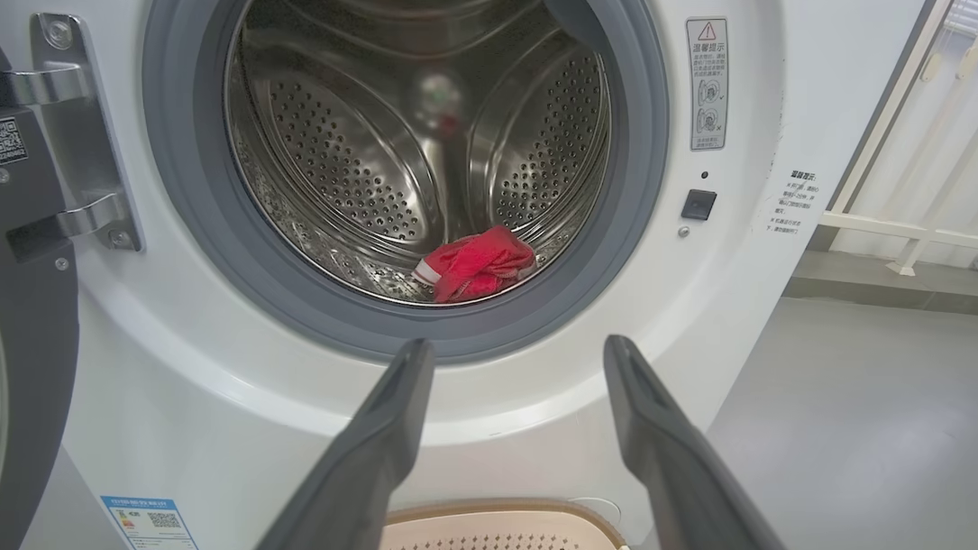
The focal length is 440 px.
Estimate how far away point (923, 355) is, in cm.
107.0
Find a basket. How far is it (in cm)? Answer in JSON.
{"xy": [535, 548], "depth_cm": 45.4}
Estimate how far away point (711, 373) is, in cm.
38.4
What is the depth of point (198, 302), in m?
0.309
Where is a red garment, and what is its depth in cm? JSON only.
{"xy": [479, 264], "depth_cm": 40.1}
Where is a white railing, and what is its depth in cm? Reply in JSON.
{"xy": [972, 169], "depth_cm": 132.2}
